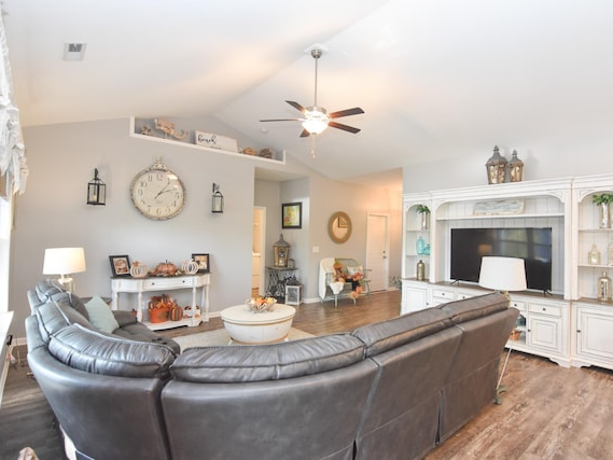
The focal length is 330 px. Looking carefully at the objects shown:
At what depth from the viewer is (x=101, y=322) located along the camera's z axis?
269 cm

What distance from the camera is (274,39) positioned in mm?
3121

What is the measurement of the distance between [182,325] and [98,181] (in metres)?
2.29

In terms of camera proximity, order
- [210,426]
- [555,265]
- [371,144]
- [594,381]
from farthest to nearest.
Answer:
[371,144] → [555,265] → [594,381] → [210,426]

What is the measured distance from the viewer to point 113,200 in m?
4.72

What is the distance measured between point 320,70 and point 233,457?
3745 mm

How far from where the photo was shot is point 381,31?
3.12 m

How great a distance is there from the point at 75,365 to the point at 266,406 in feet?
2.57

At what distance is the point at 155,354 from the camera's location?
1324 mm

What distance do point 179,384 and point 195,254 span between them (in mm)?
4270

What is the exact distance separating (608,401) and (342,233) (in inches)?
203

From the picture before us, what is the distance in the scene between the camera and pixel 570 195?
3520mm

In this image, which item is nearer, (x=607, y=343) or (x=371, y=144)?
(x=607, y=343)

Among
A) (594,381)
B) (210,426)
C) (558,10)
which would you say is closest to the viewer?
(210,426)

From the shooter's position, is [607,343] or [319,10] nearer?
[319,10]

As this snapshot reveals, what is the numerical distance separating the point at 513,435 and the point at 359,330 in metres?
1.56

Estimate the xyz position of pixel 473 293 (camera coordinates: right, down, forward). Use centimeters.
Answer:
(215, 82, 420)

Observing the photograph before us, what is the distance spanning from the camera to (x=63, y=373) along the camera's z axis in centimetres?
133

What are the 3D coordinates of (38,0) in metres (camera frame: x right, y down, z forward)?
(-1.45, -1.24, 1.88)

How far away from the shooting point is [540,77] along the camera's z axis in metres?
3.14

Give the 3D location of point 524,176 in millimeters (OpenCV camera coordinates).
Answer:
(2842, -701, 4240)

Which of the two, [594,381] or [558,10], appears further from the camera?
[594,381]

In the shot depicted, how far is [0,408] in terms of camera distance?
2.64 m
